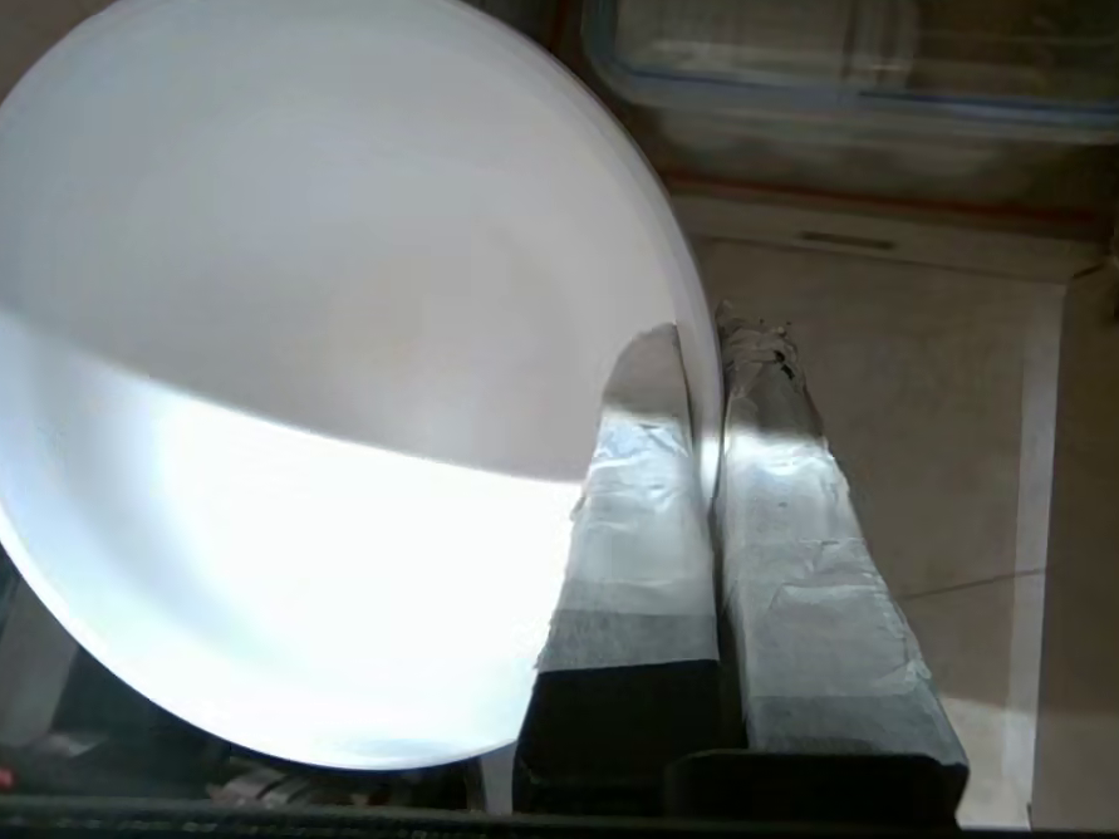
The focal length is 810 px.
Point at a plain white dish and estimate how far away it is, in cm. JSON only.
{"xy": [315, 250], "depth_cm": 15.4}
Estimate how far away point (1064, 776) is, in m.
0.556
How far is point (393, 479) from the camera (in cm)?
16.0
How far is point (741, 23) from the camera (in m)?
0.426
